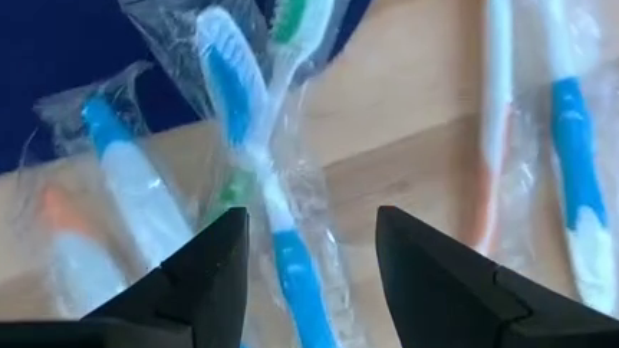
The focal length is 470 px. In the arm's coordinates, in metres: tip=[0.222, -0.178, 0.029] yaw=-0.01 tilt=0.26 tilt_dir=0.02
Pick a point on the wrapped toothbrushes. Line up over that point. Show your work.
Wrapped toothbrushes: pixel (277, 209)
Spot straight below the gripper: (284, 186)
Error right in the picture ≈ -0.002 m
Error up in the picture ≈ -0.006 m
Picture right, in the arm's axes = (cos(yaw), sin(yaw)) = (cos(-0.01), sin(-0.01)) = (1.000, -0.010)
Picture up, in the arm's axes = (-sin(yaw), cos(yaw)) = (0.010, 1.000)
Move = error right * picture right + error up * picture up = -0.002 * (1.000, -0.010) + (-0.006) * (0.010, 1.000) = (-0.002, -0.006) m
Target = tip + move = (0.222, -0.178) + (-0.002, -0.006) = (0.220, -0.184) m
Length of the move = sqrt((-0.002)^2 + (-0.006)^2) = 0.006 m
Lined up to begin with (within 0.02 m)? 0.006 < 0.02, so yes
